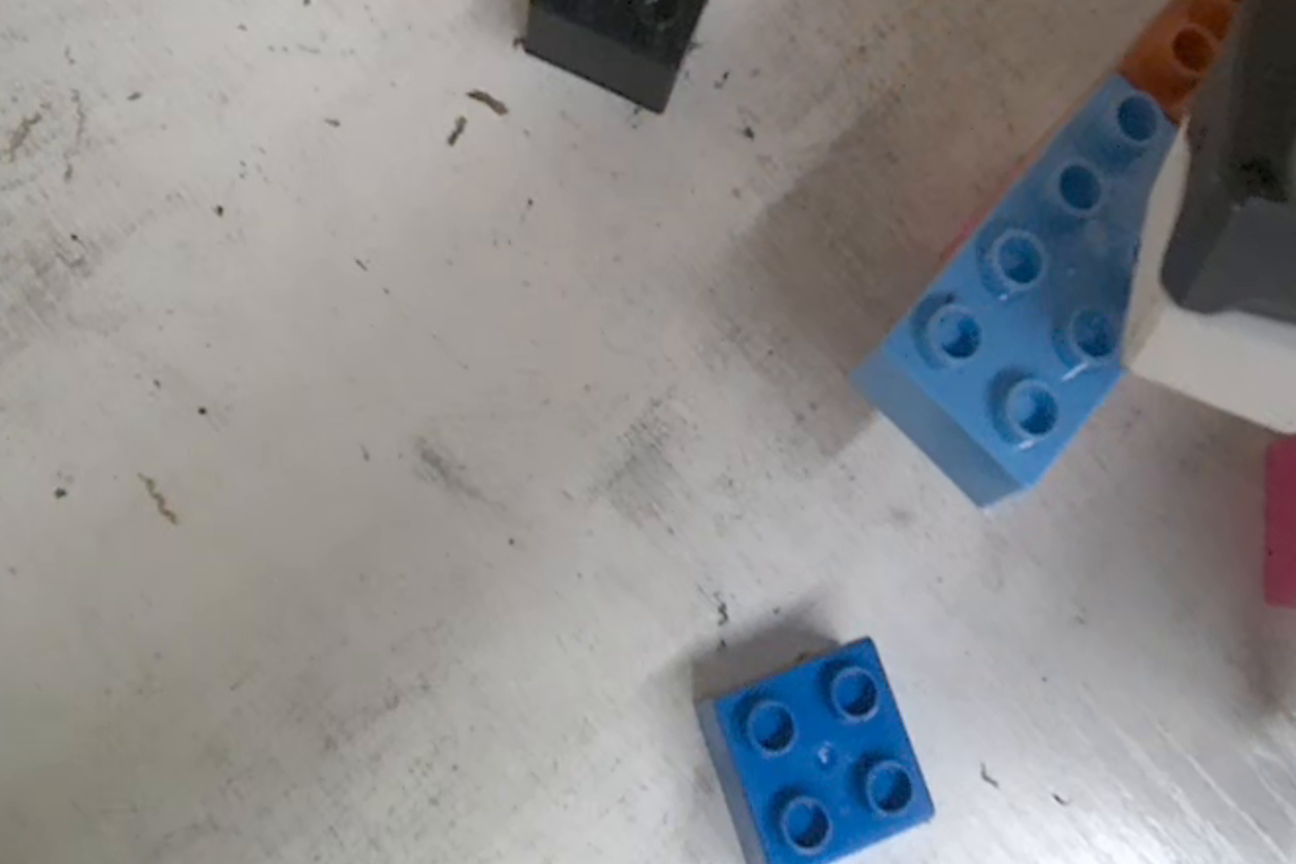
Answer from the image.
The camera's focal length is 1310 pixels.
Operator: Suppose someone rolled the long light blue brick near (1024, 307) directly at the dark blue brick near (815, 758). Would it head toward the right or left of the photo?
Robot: left
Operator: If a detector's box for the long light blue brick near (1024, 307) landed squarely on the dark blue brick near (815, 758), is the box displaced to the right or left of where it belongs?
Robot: left
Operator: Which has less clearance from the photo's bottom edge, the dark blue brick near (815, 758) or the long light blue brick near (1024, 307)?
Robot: the dark blue brick
